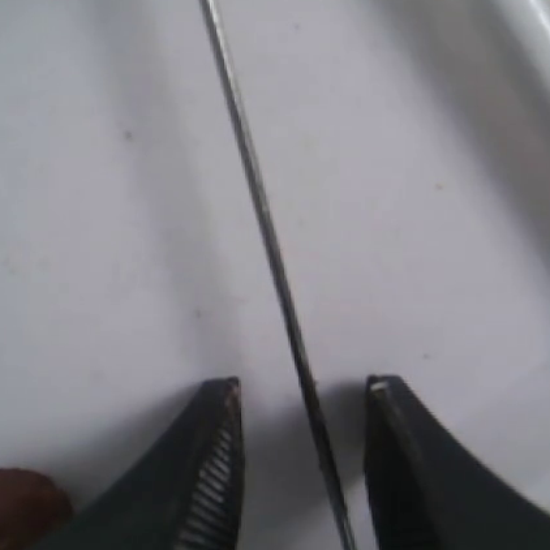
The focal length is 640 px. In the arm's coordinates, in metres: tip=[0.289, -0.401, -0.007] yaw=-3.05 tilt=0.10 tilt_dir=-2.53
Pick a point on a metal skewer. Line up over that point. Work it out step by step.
Metal skewer: at (340, 503)
Going straight down, the gripper lands at: (303, 418)
Error right in the image ~ 0.007 m
Error up in the image ~ -0.019 m
Image right, in the arm's axes = (cos(yaw), sin(yaw)) = (cos(-3.05), sin(-3.05)) = (-0.996, -0.091)
Image up, in the arm's axes = (-sin(yaw), cos(yaw)) = (0.091, -0.996)
Move = error right * image right + error up * image up = 0.007 * (-0.996, -0.091) + (-0.019) * (0.091, -0.996) = (-0.009, 0.018) m
Goal = tip + move = (0.289, -0.401) + (-0.009, 0.018) = (0.280, -0.383) m
Length of the move = sqrt((-0.009)**2 + 0.018**2) = 0.02012 m
Lined up to begin with (within 0.02 m)? 0.02012 >= 0.02, so no
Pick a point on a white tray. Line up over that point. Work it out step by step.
White tray: at (482, 243)
Going straight down, the gripper lands at: (303, 418)
Error right in the image ~ 0.032 m
Error up in the image ~ 0.033 m
Image right, in the arm's axes = (cos(yaw), sin(yaw)) = (cos(-3.05), sin(-3.05)) = (-0.996, -0.091)
Image up, in the arm's axes = (-sin(yaw), cos(yaw)) = (0.091, -0.996)
Move = error right * image right + error up * image up = 0.032 * (-0.996, -0.091) + 0.033 * (0.091, -0.996) = (-0.029, -0.036) m
Goal = tip + move = (0.289, -0.401) + (-0.029, -0.036) = (0.260, -0.437) m
Length of the move = sqrt((-0.029)**2 + (-0.036)**2) = 0.046 m
Lined up to begin with (within 0.02 m)? 0.046 >= 0.02, so no
